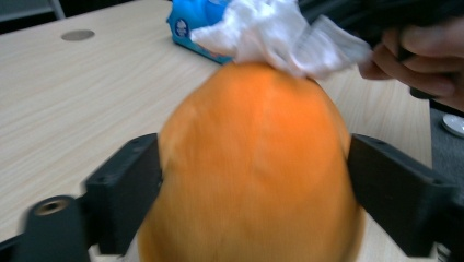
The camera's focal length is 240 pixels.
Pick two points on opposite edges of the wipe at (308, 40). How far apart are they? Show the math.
Real size ≈ 7.9 cm
Edges: (220, 21), (367, 54)
Size in pixels = √((367 − 220)² + (54 − 21)²) = 151 px
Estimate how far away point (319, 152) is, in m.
0.086
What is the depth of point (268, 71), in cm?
10.3
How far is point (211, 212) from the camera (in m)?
0.080
